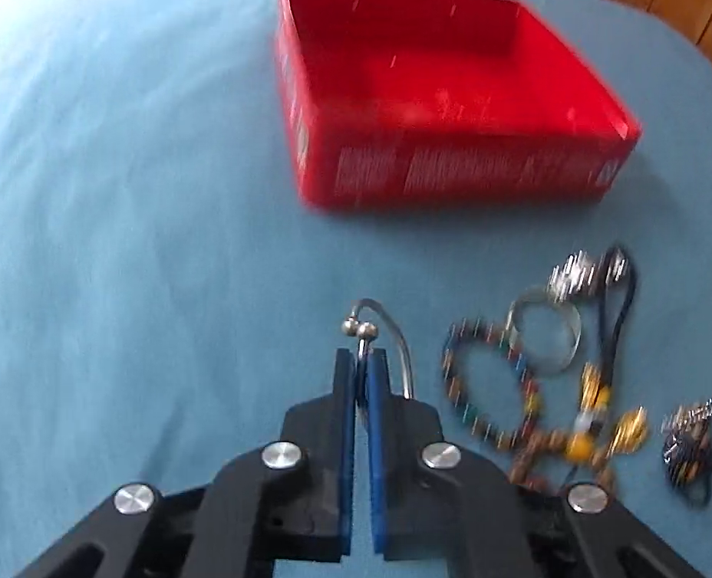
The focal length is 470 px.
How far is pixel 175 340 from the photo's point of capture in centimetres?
22.6

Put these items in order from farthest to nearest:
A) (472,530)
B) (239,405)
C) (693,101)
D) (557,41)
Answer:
(693,101) → (557,41) → (239,405) → (472,530)

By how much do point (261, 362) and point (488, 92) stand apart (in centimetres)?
32.1

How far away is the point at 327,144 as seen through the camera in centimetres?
24.6

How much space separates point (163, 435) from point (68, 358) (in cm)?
6.7

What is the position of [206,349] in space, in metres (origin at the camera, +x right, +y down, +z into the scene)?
(-0.075, 0.031, 0.227)

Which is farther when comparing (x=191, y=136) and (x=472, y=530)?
(x=191, y=136)

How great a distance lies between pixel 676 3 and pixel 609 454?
7.447 feet

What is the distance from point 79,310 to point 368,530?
185 millimetres

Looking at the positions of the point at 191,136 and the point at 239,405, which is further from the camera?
the point at 191,136

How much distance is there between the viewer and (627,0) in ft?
5.742

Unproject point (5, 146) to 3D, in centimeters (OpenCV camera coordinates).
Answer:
(-27.4, -10.5, 28.2)

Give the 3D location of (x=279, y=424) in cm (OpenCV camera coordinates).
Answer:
(-3.5, 6.4, 21.3)

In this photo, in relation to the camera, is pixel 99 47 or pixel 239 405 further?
pixel 99 47

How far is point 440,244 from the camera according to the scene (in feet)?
0.941

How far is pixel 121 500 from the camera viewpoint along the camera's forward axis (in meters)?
0.065

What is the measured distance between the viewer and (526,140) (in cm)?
27.0

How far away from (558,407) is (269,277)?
17.4 centimetres

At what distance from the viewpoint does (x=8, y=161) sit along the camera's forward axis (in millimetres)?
274

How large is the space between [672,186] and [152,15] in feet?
1.834

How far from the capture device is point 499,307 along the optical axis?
26.7 centimetres

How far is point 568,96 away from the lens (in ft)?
1.208

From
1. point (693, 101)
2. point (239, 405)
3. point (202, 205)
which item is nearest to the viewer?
point (239, 405)
